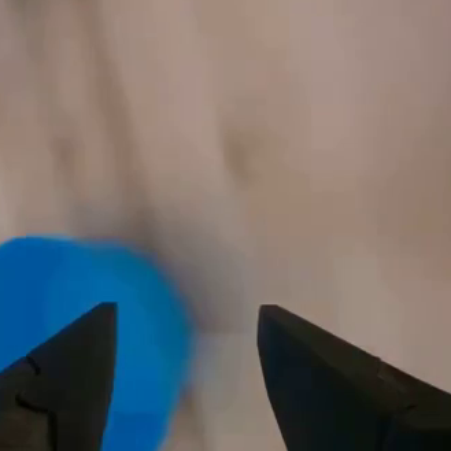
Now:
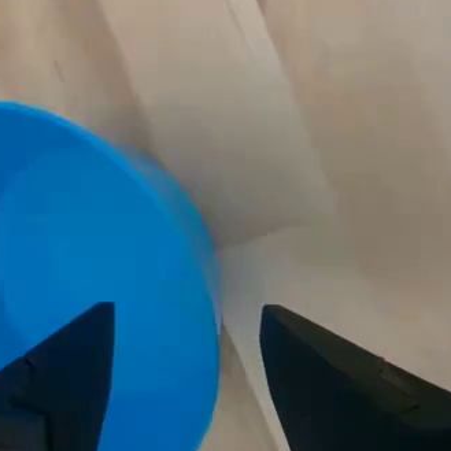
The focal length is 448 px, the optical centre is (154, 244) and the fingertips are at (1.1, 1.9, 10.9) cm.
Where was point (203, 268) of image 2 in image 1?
[181, 339]
